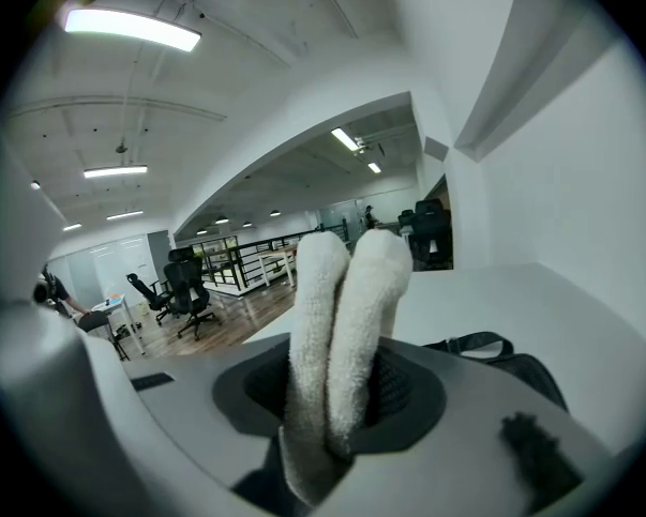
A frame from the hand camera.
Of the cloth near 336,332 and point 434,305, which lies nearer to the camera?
The cloth near 336,332.
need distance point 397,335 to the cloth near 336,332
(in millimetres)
339 mm.
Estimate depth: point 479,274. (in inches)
18.3 in.
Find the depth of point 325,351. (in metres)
0.066 m.
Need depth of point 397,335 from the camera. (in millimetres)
327 mm.
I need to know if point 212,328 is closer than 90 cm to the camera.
No.
